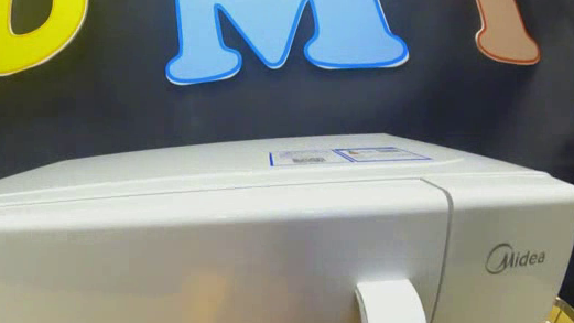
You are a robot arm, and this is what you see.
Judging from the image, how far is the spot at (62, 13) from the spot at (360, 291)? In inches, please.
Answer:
24.9
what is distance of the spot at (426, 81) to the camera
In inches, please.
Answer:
18.6
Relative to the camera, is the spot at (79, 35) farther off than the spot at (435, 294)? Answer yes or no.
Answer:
yes
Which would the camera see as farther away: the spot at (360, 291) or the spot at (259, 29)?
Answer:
spot at (259, 29)
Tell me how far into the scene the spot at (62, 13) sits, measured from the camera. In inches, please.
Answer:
18.7
